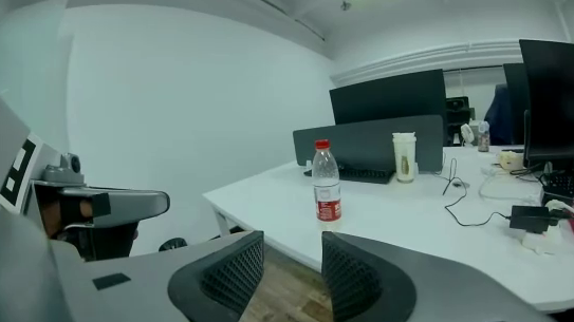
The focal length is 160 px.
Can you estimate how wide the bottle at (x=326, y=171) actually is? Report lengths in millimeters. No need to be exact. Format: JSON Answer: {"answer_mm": 58}
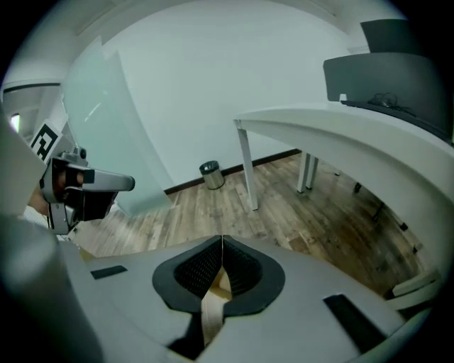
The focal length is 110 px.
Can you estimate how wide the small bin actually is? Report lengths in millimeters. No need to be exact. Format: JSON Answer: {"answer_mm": 208}
